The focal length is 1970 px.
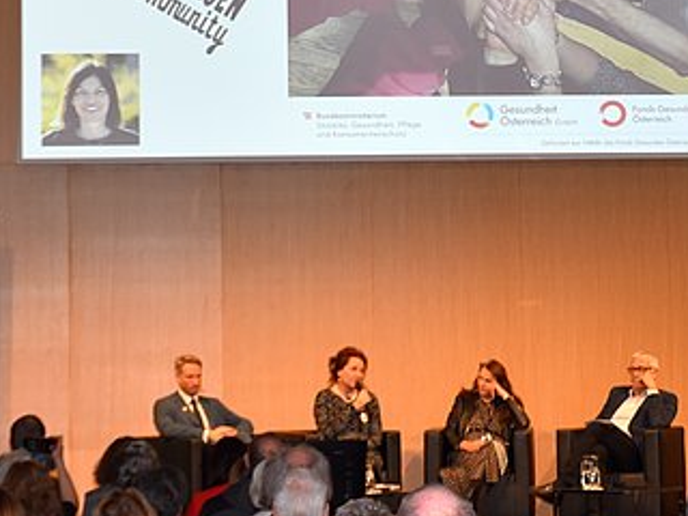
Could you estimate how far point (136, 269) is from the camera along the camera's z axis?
1196 cm

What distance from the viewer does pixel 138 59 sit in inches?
456

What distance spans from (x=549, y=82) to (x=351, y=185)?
4.55ft

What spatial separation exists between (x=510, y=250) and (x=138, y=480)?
20.8ft

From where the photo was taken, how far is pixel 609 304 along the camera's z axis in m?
12.1

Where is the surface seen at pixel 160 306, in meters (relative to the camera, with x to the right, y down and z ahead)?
(-1.11, 0.29, 11.96)

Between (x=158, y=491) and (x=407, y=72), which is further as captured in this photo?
(x=407, y=72)

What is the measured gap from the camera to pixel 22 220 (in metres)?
11.9

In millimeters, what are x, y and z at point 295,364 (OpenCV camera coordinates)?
(-292, 645, 12005)

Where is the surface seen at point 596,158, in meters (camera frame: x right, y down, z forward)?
(1.54, -0.61, 11.97)

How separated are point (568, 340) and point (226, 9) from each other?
2.88m

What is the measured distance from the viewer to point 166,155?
1158 centimetres

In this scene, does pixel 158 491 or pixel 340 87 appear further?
pixel 340 87

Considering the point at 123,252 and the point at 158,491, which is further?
the point at 123,252

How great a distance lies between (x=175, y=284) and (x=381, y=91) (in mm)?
1720

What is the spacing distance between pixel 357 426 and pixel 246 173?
194 centimetres

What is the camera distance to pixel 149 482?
592 cm

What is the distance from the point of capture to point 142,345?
1193cm

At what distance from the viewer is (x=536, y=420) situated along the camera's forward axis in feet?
39.4

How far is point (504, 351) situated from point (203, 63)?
8.28ft

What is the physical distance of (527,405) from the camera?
39.3ft
